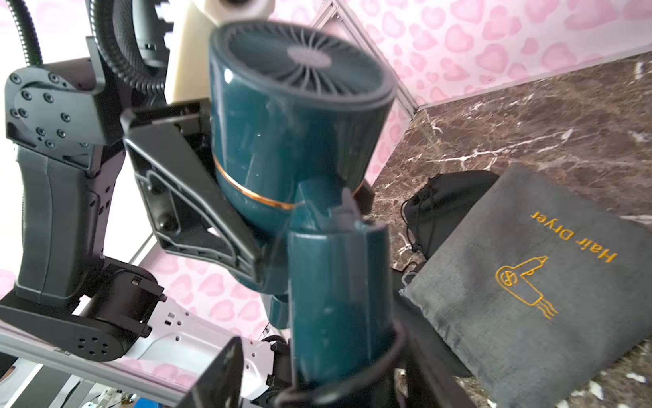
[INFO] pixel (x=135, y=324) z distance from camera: 12.7 inches
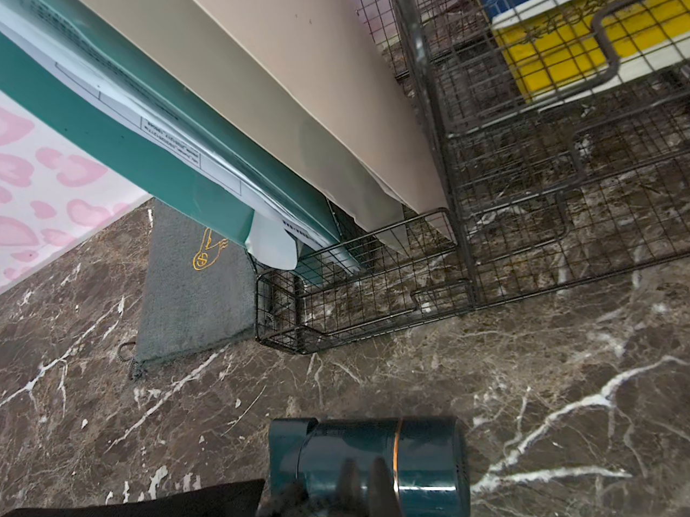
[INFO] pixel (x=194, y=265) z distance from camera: 19.0 inches
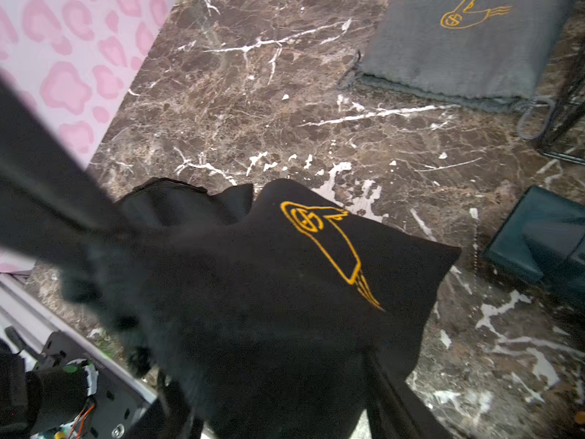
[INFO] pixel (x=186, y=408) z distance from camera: 2.5 inches
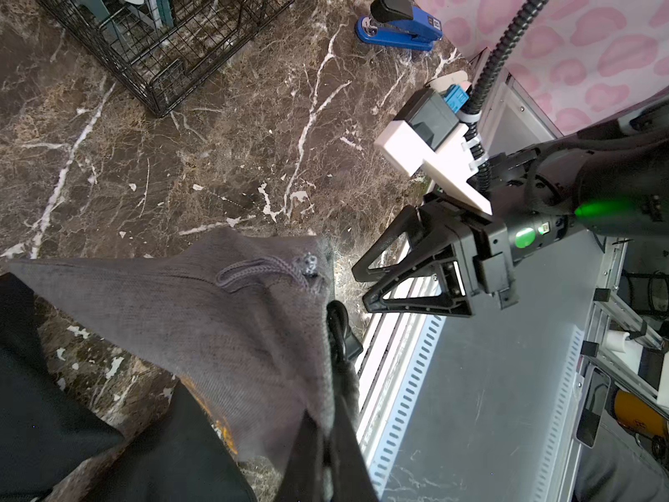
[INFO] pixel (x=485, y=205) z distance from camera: 8.0 inches
